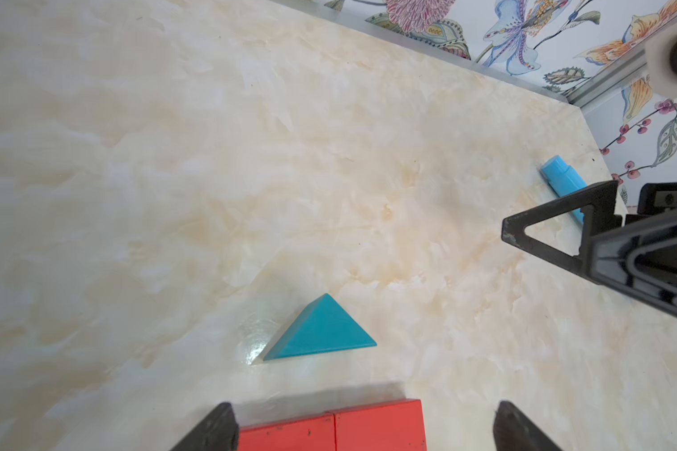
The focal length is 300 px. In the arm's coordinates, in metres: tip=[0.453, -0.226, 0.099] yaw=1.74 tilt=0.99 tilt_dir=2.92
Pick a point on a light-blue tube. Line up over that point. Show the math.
Light-blue tube: pixel (560, 177)
Where the gripper would land: (286, 409)
Offset right in the image ≈ 0.331 m
Offset up in the image ≈ 0.250 m
Image right, in the arm's axes = (cos(yaw), sin(yaw)) = (cos(1.74), sin(1.74)) = (-0.168, 0.986)
Image up, in the arm's axes = (-sin(yaw), cos(yaw)) = (-0.986, -0.168)
Move = offset right * image right + offset up * image up = 0.331 * (-0.168, 0.986) + 0.250 * (-0.986, -0.168) = (-0.302, 0.284) m
New position = tip + move = (0.453, -0.226) + (-0.302, 0.284) = (0.151, 0.058) m
Distance to move = sqrt((-0.302)^2 + 0.284^2) = 0.415 m
Lined up to begin with (within 0.02 m)? 0.415 >= 0.02, so no
